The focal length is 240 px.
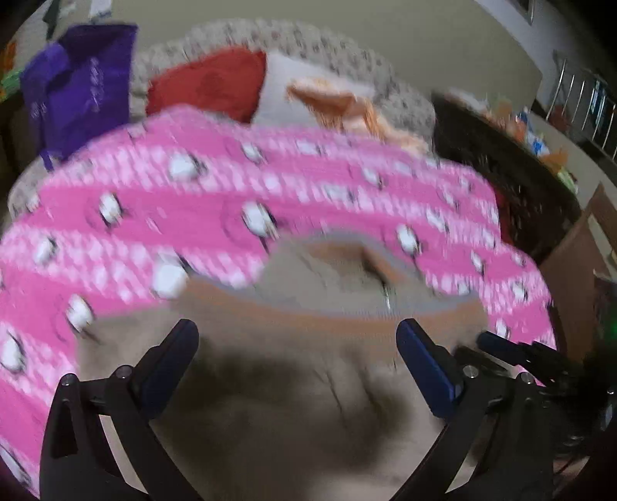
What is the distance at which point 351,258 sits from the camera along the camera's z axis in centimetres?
24.7

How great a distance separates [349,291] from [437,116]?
127.6cm

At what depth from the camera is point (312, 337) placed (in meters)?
0.183

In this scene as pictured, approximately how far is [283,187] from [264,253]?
0.262ft

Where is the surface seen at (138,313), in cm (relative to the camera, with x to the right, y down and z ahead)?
(-12.5, 4.8, 15.3)

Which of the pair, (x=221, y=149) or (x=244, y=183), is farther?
(x=221, y=149)

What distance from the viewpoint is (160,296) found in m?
0.197

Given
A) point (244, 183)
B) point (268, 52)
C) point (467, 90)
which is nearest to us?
point (244, 183)

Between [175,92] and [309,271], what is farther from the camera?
[175,92]

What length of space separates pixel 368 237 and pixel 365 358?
12.6cm

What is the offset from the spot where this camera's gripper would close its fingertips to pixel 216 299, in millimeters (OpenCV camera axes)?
(-64, 3, 51)

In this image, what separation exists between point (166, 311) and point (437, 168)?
2.143ft

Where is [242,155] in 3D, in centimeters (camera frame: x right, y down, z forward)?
(-7.7, -13.6, 30.8)

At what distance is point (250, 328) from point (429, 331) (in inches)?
6.59

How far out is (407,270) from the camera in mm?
237

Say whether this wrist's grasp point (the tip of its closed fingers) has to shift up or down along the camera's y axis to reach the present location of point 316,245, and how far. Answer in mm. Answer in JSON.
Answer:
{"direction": "up", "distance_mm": 41}

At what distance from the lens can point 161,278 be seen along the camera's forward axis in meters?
0.207

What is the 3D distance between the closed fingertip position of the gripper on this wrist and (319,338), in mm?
65

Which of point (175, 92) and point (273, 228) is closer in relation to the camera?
point (273, 228)

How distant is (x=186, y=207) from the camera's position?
0.814 ft

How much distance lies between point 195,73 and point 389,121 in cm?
74.7

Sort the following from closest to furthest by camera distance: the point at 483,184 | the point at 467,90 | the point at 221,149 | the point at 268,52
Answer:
the point at 221,149
the point at 483,184
the point at 268,52
the point at 467,90

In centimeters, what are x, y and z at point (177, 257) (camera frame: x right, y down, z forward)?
(-12.3, 0.6, 22.4)

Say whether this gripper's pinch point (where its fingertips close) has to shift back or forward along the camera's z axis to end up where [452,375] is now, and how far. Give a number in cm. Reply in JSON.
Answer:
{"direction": "back", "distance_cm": 6.9}

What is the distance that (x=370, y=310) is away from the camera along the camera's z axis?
0.672 ft

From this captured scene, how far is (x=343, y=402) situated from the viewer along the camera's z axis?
15.4 cm

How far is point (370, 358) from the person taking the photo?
178 mm
